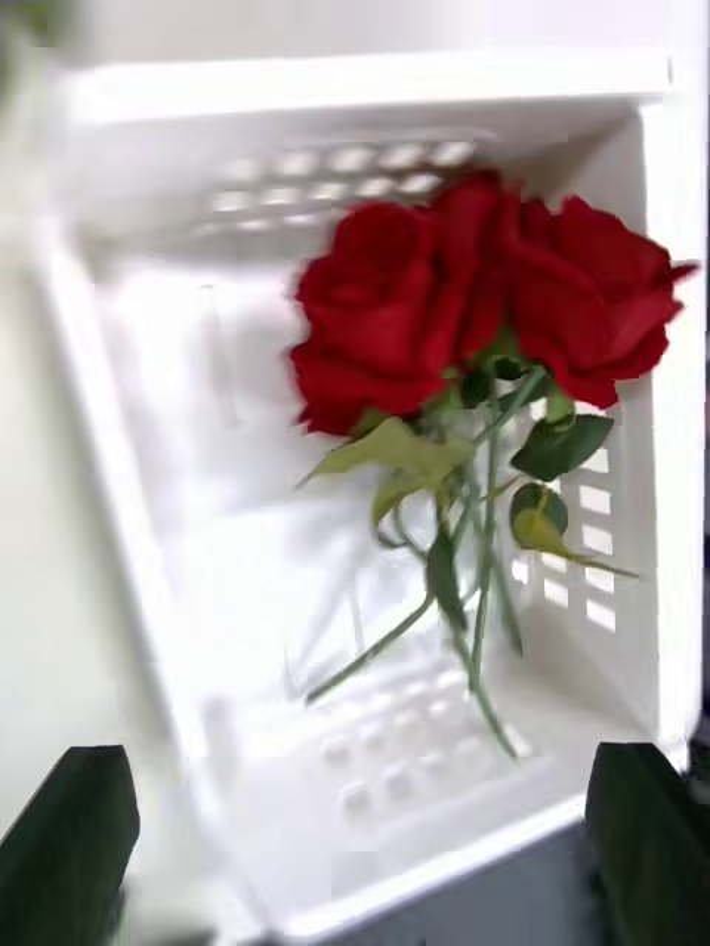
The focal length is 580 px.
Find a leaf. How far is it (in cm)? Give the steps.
Position in the image: (546, 451)
Edge pixels: (528, 475), (588, 415)
Apparent span = √((588 − 528)² + (475 − 415)²) = 85 px
Real span ≈ 4.0 cm
Depth = focal length × real span / apparent span = 580 × 4.0 / 85 = 27.3 cm
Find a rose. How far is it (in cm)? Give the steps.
Position in the image: (580, 293)
Edge pixels: (507, 254), (664, 350)
Apparent span = √((664 − 507)² + (350 − 254)²) = 184 px
Real span ≈ 7.5 cm
Depth = focal length × real span / apparent span = 580 × 7.5 / 184 = 23.6 cm
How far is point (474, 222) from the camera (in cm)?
23.5
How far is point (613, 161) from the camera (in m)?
0.266
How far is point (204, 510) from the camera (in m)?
0.326
